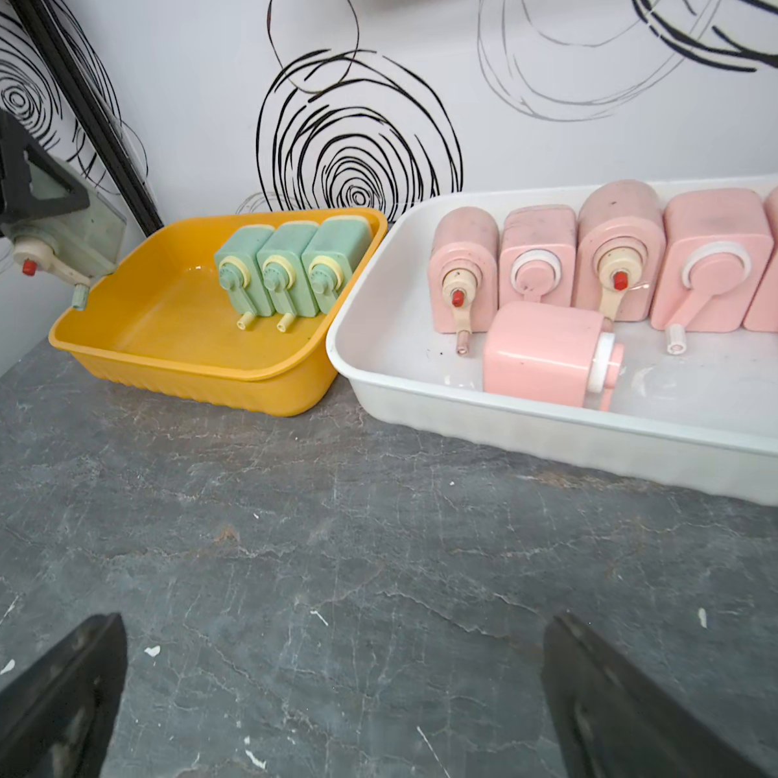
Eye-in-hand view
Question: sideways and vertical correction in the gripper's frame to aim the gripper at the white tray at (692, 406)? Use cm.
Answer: right: 24.3 centimeters, down: 5.5 centimeters

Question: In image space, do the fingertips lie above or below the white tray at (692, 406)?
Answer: below

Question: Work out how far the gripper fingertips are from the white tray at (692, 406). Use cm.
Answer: 31.8 centimeters

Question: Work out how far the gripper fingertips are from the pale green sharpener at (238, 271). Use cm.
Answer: 41.5 centimeters

